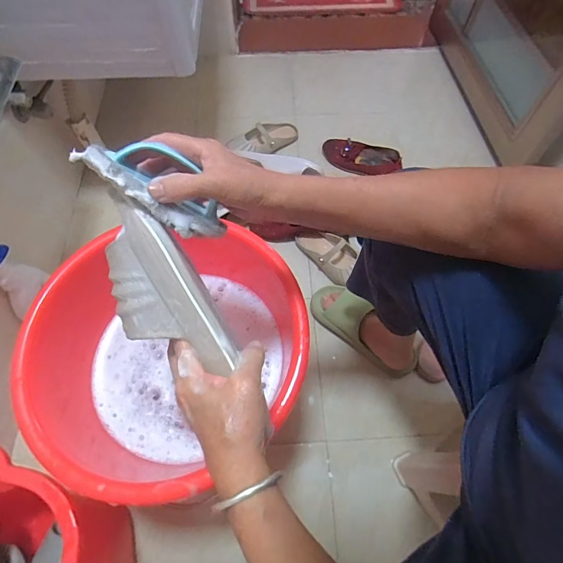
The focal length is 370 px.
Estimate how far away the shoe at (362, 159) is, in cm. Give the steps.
Edge pixels: (322, 150), (402, 168)
Actual size across the view ~ 23.3 cm
Size in pixels = sqrt((402 - 322)**2 + (168 - 150)**2) = 82 px
Distance from the camera = focal length * actual size / size in pixels = 370 * 23.3 / 82 = 105.1 cm
